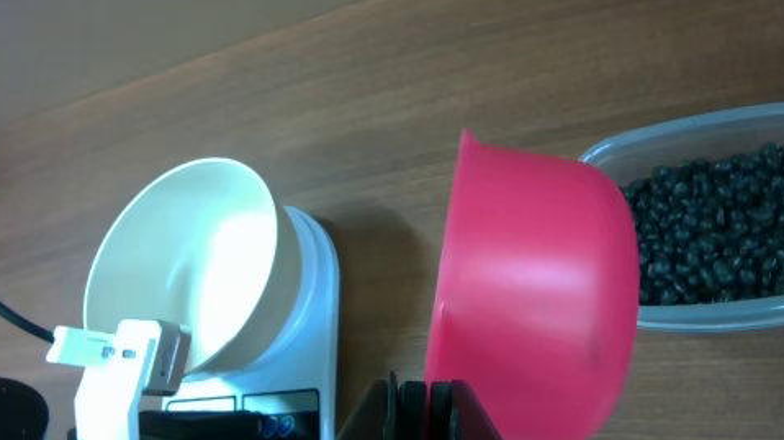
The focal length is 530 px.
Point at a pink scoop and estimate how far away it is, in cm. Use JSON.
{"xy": [534, 318], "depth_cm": 11.0}
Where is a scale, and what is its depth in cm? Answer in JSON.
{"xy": [283, 390], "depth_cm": 38.5}
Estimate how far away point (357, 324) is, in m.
0.412
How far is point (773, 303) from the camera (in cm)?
25.3
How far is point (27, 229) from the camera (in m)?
0.627
